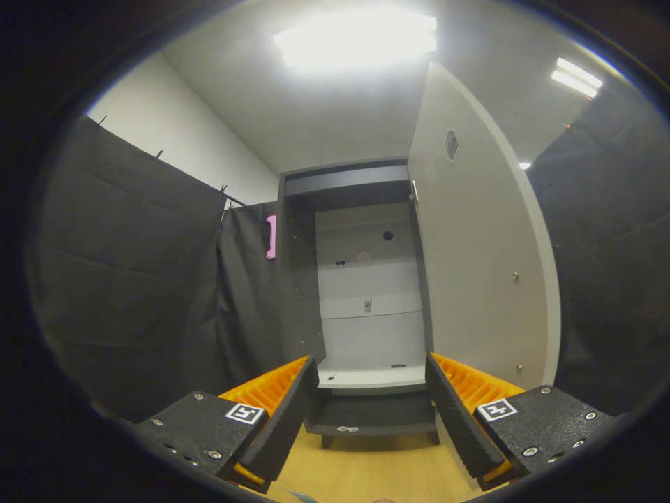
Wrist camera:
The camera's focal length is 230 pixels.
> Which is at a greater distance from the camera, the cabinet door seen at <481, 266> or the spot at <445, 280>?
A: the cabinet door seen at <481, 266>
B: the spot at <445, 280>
B
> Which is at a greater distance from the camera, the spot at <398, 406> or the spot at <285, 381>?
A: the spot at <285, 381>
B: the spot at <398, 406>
B
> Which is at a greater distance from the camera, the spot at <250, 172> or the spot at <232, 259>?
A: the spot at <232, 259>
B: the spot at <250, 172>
B
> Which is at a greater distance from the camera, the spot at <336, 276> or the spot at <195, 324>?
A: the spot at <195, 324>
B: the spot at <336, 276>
A
